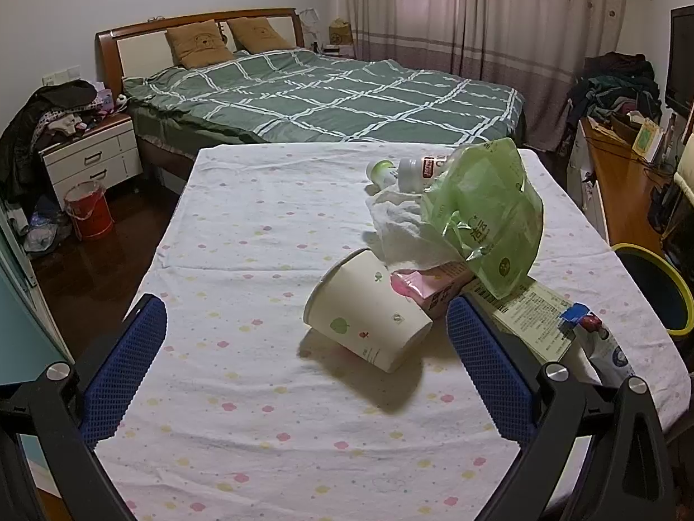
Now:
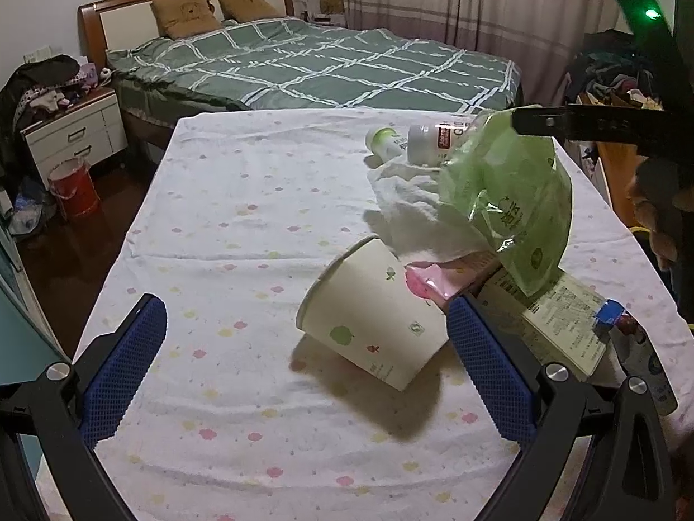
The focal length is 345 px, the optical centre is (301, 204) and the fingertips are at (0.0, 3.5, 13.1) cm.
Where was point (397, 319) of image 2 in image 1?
[383, 312]
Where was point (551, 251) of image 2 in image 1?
[519, 262]
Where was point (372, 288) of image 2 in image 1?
[363, 288]
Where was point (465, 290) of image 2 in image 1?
[444, 294]
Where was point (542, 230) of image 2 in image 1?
[509, 243]
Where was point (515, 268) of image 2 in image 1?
[484, 274]
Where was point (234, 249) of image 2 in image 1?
[252, 262]
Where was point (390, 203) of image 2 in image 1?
[382, 223]
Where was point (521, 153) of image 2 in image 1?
[492, 179]
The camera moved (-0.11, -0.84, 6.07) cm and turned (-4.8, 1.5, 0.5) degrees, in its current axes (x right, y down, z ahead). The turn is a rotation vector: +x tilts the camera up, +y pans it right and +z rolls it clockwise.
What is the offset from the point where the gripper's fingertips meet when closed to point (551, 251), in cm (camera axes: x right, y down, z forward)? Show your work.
Same point in image 1: (519, 262)
Lens distortion: too large to triangulate
Depth: about 21.2 cm
Right of the camera: about 19.2 cm
Down from the camera: about 3.6 cm
From the fingertips = (right, down, depth) - fingertips = (19.2, 3.6, 21.2) - (0.0, 3.5, 13.1) = (19.2, 0.1, 8.1) cm
Between the fingers? no
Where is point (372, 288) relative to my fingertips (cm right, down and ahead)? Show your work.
Same point in image 1: (363, 288)
Lens distortion: small
Corrected for the turn = (363, 288) rotated by (4.8, -1.5, -0.5) degrees = (353, 257)
Shift in y = 257 - 288 = -31 px
Pixels from centre = 257 - 204 = 53 px
Depth = (focal length * move down - pixels from centre * move ahead) / shift = (345 * (-0.84) - 53 * 6.07) / (-31) = (-289.8 - 321.71) / (-31) = -611.51 / (-31) = 19.7 cm
Right of the camera: about 4.2 cm
Down from the camera: about 4.9 cm
From the fingertips = (right, down, depth) - fingertips = (4.2, 4.9, 19.7) - (0.0, 3.5, 13.1) = (4.2, 1.4, 6.6) cm
Between the fingers? no
